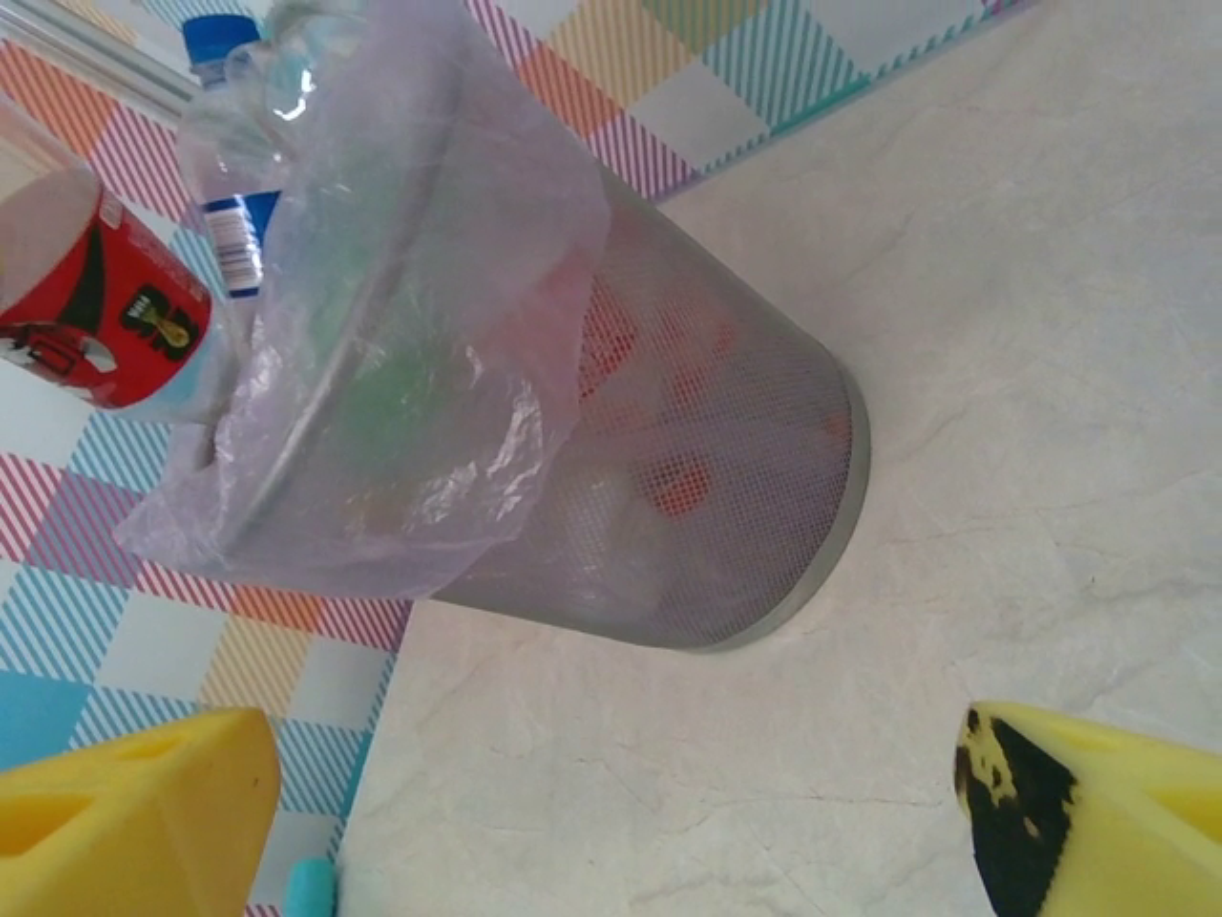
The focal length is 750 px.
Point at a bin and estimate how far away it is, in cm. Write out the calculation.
Pixel: (728, 497)
Endpoints: (615, 638), (752, 291)
Size in pixels = √((752 - 615)² + (638 - 291)²) = 373 px
True size ≈ 18.6 cm
Depth = focal length · true size / size in pixels = 750 · 18.6 / 373 = 37.4 cm
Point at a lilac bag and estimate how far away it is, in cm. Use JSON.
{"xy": [384, 363], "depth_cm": 23.9}
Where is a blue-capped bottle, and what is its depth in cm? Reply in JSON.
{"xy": [222, 56], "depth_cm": 31.3}
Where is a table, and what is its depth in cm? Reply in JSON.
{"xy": [993, 346], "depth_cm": 37.0}
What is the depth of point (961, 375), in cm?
37.8
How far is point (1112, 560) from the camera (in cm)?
29.5
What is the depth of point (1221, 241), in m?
0.306
